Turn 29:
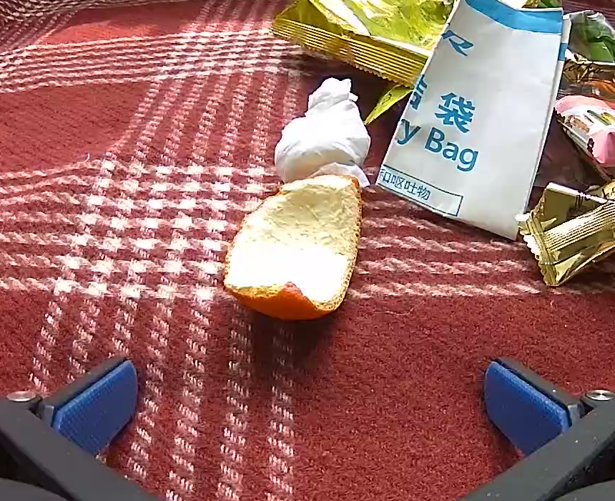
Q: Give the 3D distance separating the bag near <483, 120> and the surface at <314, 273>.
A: 10.1 cm
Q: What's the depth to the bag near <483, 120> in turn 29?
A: 20.8 cm
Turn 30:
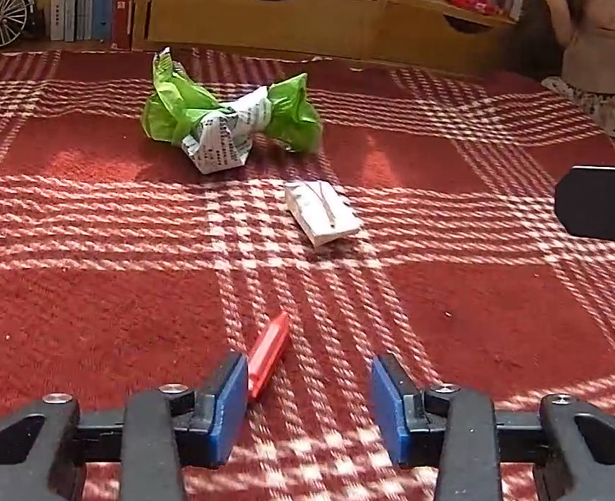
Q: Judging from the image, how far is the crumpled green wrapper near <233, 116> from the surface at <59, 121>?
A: 12.4 cm
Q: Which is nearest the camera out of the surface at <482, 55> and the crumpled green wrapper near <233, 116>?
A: the crumpled green wrapper near <233, 116>
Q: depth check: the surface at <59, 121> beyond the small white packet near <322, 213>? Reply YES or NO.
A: YES
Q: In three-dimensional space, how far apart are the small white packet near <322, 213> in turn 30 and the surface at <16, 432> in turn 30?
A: 20.2 cm
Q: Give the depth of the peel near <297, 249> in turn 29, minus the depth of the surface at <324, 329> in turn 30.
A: -4.5 cm
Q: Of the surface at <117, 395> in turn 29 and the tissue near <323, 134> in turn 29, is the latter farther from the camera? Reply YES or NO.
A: YES
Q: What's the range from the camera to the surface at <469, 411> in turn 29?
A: 14.1 cm
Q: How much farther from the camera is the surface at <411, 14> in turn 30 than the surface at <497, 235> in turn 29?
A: 33.7 cm
